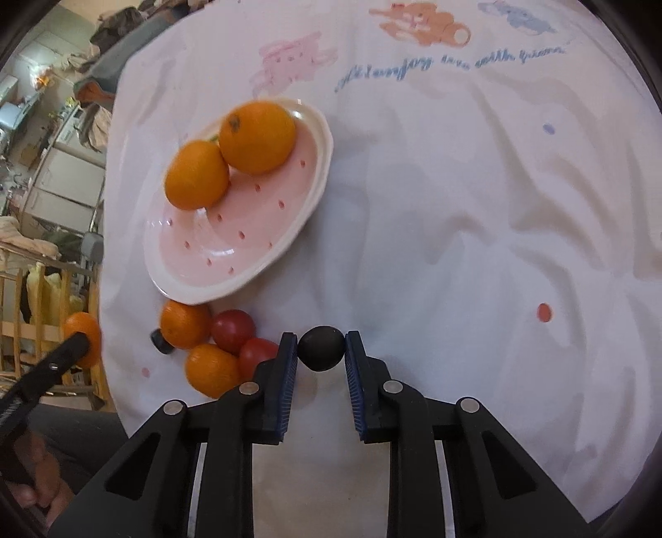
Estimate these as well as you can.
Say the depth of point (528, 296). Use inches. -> Around 4.0 in.
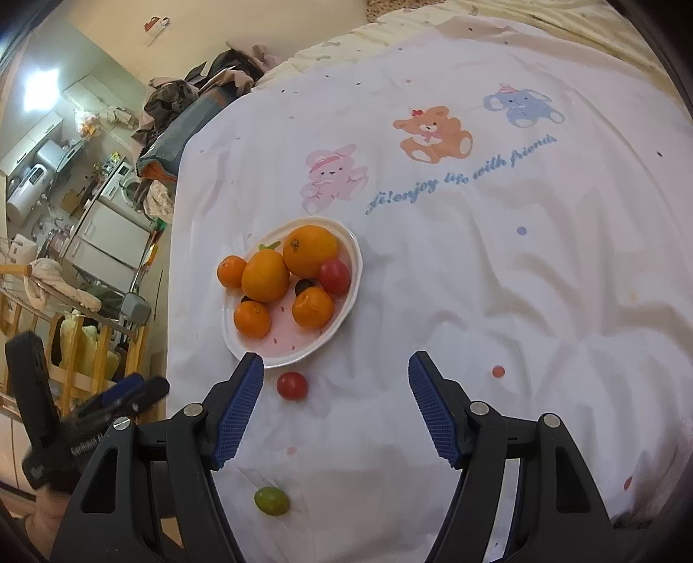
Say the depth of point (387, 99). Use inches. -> Around 15.6 in.
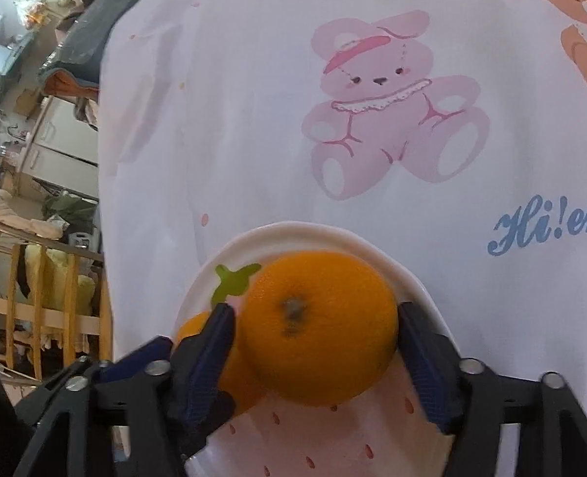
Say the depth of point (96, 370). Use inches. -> Around 5.5 in.
